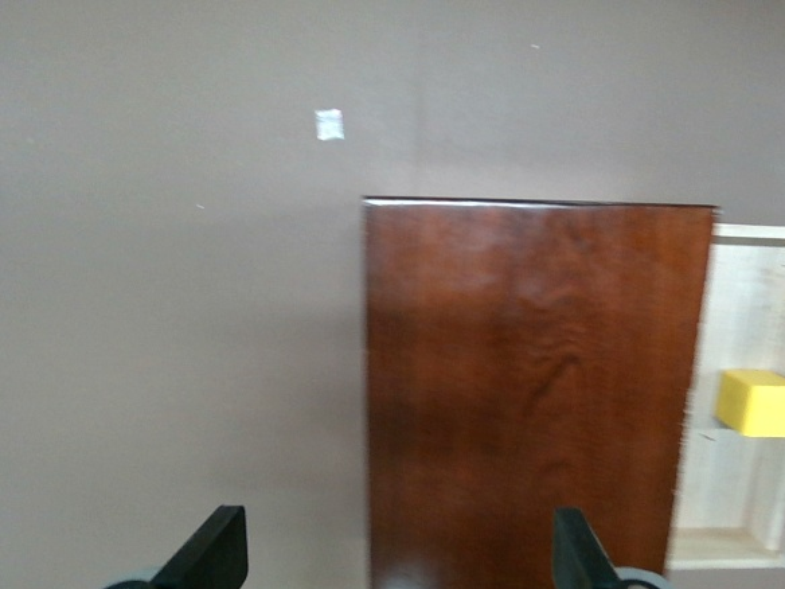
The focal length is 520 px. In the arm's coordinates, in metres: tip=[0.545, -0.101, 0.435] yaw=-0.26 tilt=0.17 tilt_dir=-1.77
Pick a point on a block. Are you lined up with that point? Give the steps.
Block: pixel (760, 404)
Spot straight below the gripper: (416, 333)
Error right in the image ≈ 0.299 m
Error up in the image ≈ -0.084 m
Image right, in the arm's axes = (cos(yaw), sin(yaw)) = (cos(-0.26), sin(-0.26)) = (0.966, -0.257)
Image up, in the arm's axes = (-sin(yaw), cos(yaw)) = (0.257, 0.966)
Move = error right × image right + error up × image up = 0.299 × (0.966, -0.257) + (-0.084) × (0.257, 0.966) = (0.267, -0.158) m
Goal = tip + move = (0.545, -0.101) + (0.267, -0.158) = (0.812, -0.259) m
Length of the move = √(0.267² + (-0.158)²) = 0.310 m
Lined up (within 0.02 m)? 0.310 ≥ 0.02, so no
